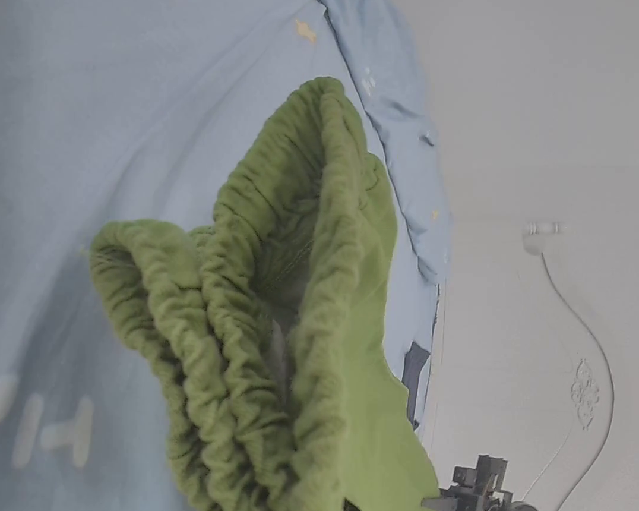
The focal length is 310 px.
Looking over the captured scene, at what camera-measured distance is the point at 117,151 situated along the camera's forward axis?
109 millimetres

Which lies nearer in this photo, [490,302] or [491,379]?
[491,379]

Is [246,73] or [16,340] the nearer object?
[16,340]

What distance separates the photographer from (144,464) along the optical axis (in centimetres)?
9.7

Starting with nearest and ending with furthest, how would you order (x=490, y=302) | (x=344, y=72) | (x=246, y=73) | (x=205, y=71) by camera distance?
(x=205, y=71) → (x=246, y=73) → (x=344, y=72) → (x=490, y=302)

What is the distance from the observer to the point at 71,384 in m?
0.079

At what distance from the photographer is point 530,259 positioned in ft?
3.796

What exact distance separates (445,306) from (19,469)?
127.6cm

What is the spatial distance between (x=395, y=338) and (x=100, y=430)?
51.6 centimetres

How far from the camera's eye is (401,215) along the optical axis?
673 mm

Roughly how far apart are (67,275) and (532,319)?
1.281 meters

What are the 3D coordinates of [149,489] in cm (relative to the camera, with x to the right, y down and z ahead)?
(-7.3, 10.0, 9.5)

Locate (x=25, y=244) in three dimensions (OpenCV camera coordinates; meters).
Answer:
(-0.093, -0.009, 0.073)

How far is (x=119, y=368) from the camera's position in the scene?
0.320 ft

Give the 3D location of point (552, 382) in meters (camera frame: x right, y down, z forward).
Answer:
(0.792, 0.368, 0.847)

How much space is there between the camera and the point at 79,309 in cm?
8.7

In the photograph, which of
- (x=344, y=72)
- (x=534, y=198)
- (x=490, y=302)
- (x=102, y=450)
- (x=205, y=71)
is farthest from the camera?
(x=534, y=198)

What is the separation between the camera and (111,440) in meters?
0.087

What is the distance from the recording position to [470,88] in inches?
53.51

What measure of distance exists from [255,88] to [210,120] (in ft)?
0.210

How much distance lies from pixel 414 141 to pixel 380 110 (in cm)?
13.1

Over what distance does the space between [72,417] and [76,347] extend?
0.085 ft

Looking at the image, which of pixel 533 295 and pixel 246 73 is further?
pixel 533 295
